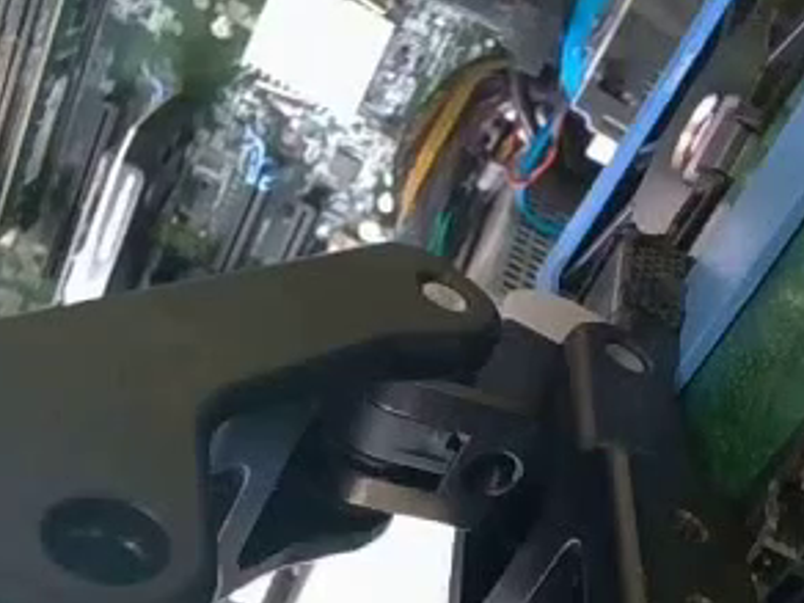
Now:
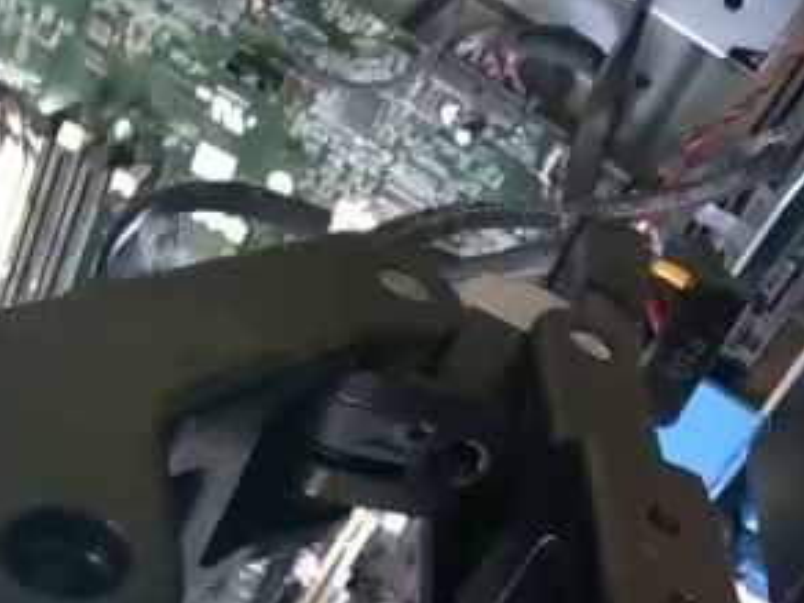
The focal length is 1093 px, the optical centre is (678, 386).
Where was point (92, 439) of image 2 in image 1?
on the gripper
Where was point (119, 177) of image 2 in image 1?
out of view
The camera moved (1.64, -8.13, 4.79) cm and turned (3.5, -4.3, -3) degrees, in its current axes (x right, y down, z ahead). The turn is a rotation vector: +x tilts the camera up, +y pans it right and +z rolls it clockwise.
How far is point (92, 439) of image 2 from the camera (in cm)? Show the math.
Same point in image 1: it moves with the camera, so can't triangulate
Depth by eye ≈ 7.2 cm
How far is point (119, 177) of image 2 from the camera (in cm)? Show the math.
Same point in image 1: out of view, so can't triangulate
Depth by eye ≈ 34.7 cm
